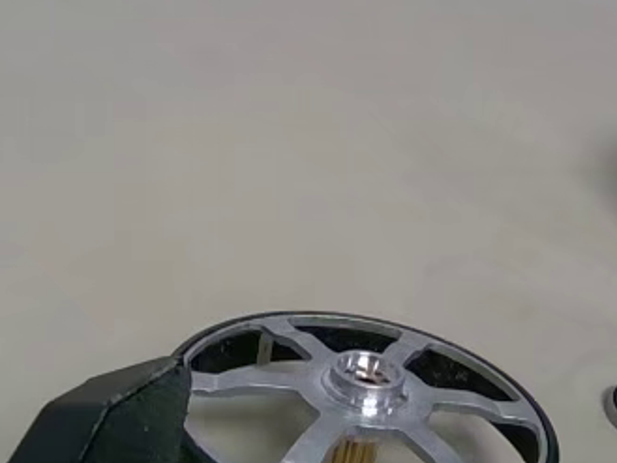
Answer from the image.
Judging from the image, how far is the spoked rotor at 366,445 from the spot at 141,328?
The actual distance between the spoked rotor at 366,445 and the spot at 141,328 is close to 0.068 m.
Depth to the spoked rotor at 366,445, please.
Looking through the camera, the spoked rotor at 366,445 is about 0.143 m away.
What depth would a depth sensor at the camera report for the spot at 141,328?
The spot at 141,328 appears at a camera distance of 0.183 m.
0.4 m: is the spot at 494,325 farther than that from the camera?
no
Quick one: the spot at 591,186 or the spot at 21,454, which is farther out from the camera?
As for the spot at 21,454 and the spot at 591,186, the farther away is the spot at 591,186.
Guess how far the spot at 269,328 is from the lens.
From the look of it, the spot at 269,328 is 0.163 m from the camera.
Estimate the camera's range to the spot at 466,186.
Looking through the camera, the spot at 466,186 is about 0.272 m away.
